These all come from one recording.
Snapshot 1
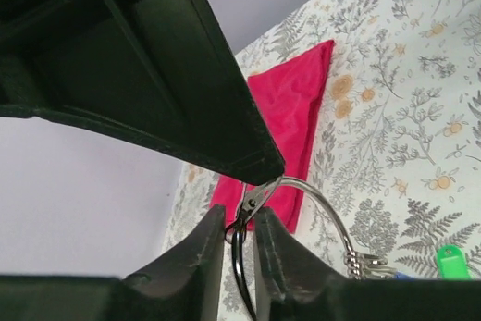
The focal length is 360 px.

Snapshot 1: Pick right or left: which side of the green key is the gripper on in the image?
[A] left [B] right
[A] left
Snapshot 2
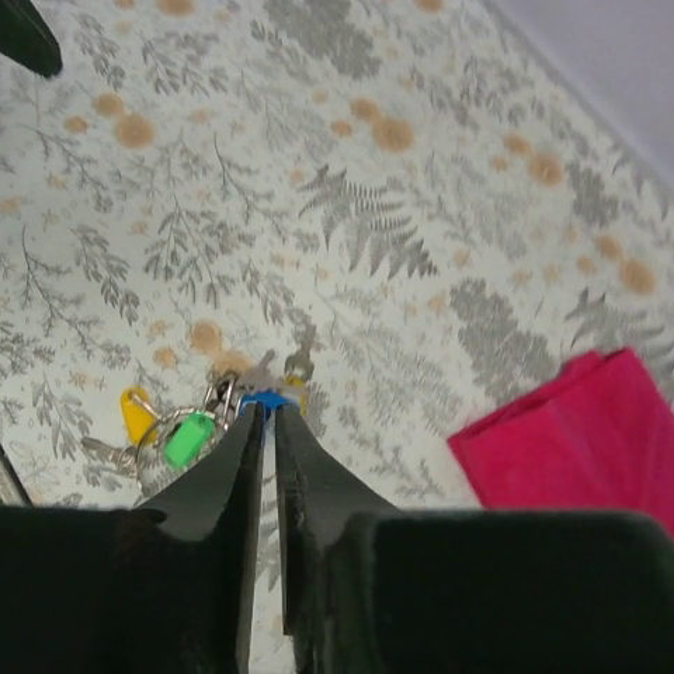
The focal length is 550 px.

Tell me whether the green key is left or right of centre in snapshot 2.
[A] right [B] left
[B] left
